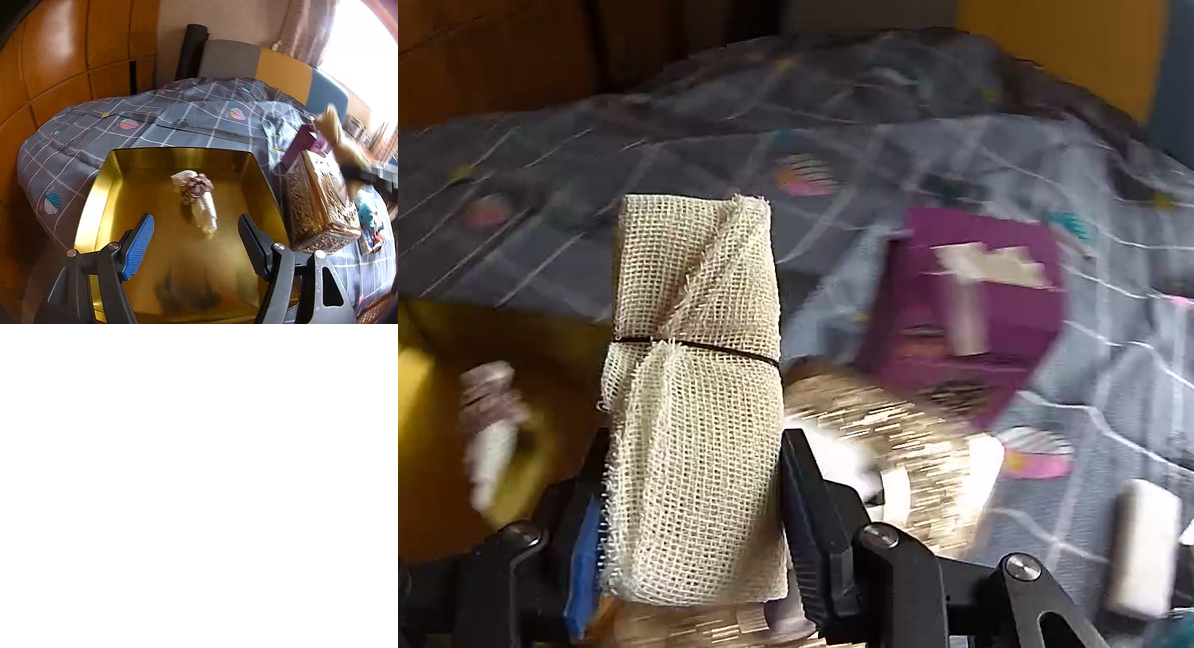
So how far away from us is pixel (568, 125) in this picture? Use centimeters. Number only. 63.5
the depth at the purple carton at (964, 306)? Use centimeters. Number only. 23.2
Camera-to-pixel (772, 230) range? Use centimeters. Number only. 47.1
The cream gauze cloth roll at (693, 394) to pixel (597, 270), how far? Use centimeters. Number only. 36.6
